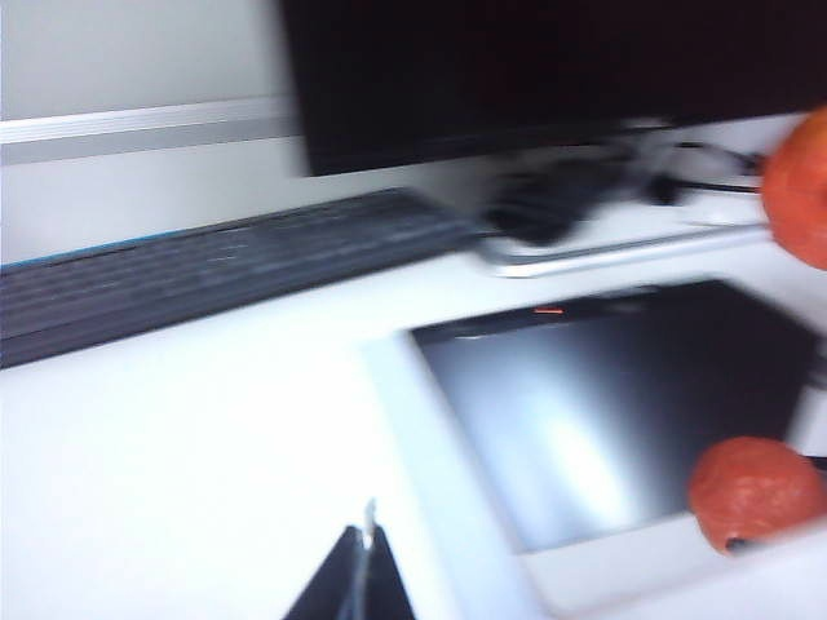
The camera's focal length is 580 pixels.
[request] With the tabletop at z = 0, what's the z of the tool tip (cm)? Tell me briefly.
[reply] The tool tip's height over the tabletop is 10.9 cm.
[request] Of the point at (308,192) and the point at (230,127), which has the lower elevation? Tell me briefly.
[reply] Of the point at (308,192) and the point at (230,127), the point at (308,192) is lower.
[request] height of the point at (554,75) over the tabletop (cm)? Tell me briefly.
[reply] Relative to the tabletop, the height of the point at (554,75) is 12.7 cm.
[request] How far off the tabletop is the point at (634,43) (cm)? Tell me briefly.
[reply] Measured up from the tabletop, the point at (634,43) is at 14.4 cm.
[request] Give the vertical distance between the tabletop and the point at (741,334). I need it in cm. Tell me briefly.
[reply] Relative to the tabletop, the height of the point at (741,334) is 0.0 cm.
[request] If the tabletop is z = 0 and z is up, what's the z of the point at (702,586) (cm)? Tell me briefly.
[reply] The point at (702,586) is 0.0 cm above the tabletop.
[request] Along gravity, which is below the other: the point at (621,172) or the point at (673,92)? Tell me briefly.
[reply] The one that's lower is the point at (621,172).
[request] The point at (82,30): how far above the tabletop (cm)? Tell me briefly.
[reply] Measured up from the tabletop, the point at (82,30) is at 16.9 cm.
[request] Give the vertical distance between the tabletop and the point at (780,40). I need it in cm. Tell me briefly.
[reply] Measured up from the tabletop, the point at (780,40) is at 13.8 cm.
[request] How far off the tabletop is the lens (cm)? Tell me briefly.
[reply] The camera is 18.7 cm above the tabletop.
